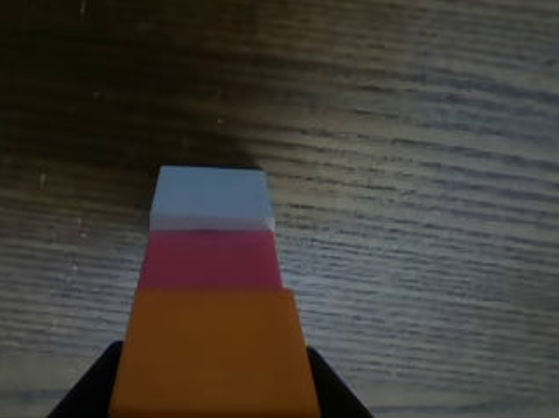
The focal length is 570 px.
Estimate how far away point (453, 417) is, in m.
0.17
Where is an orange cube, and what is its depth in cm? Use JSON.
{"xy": [215, 403], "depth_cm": 6.9}
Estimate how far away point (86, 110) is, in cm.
13.5
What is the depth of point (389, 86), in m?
0.13
